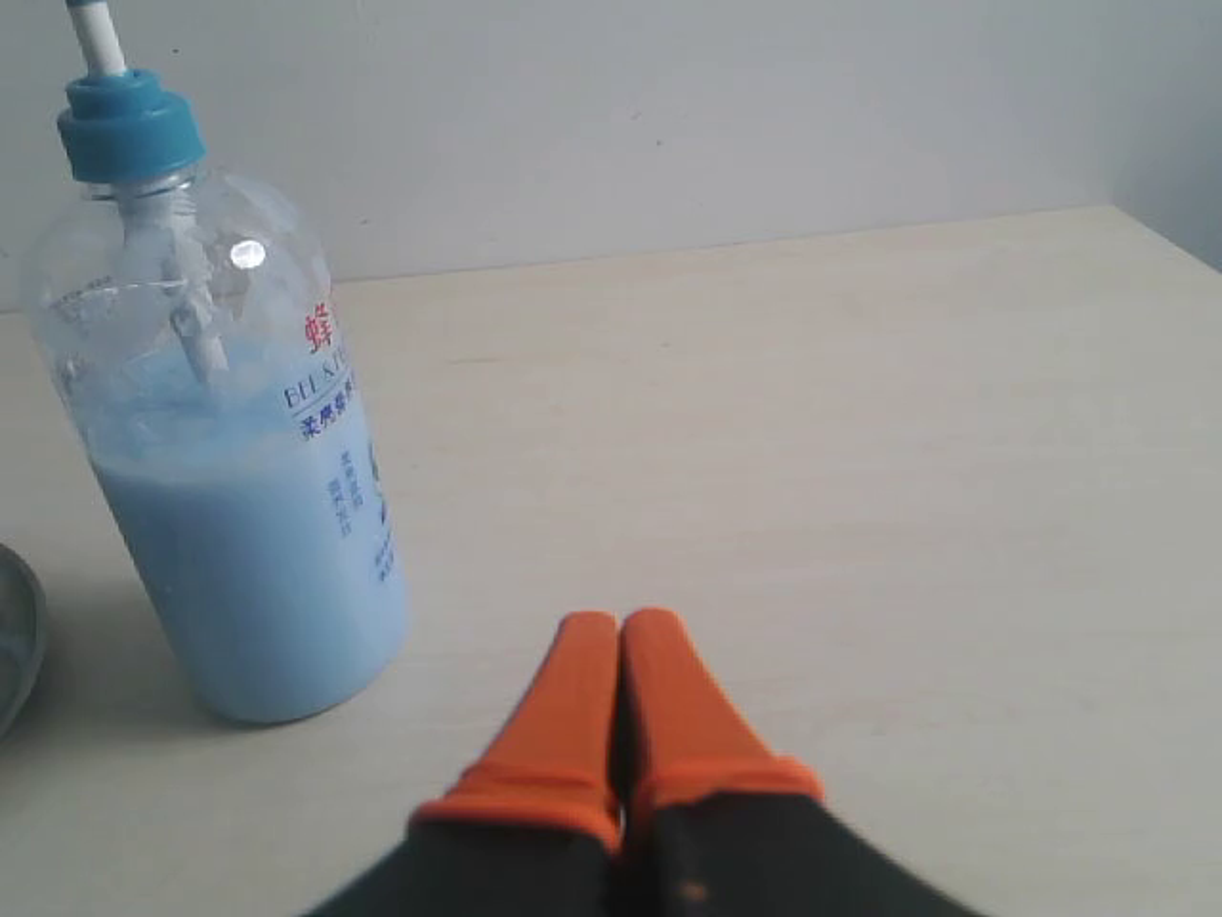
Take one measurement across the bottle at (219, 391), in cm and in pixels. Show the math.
Physical size ≈ 22.0 cm
Edge pixels: (87, 76), (347, 696)
Apparent size = √((347 − 87)² + (696 − 76)²) = 672 px
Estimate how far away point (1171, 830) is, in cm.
28.9
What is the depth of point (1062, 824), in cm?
29.3
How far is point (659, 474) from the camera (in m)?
0.459
